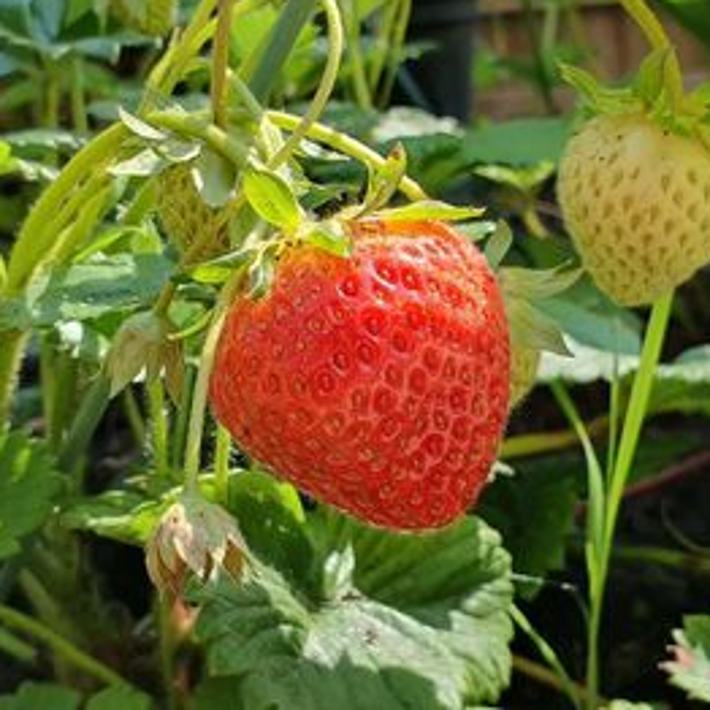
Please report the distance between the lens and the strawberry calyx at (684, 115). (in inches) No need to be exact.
About 15 inches from the camera.
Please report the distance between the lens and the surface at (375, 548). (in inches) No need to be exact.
About 17 inches from the camera.
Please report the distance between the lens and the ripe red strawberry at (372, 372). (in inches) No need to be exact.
About 14 inches from the camera.
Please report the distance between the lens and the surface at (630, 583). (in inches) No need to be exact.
About 20 inches from the camera.
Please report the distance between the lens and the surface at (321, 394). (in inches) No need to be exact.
About 14 inches from the camera.
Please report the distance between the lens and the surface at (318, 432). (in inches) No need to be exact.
About 14 inches from the camera.
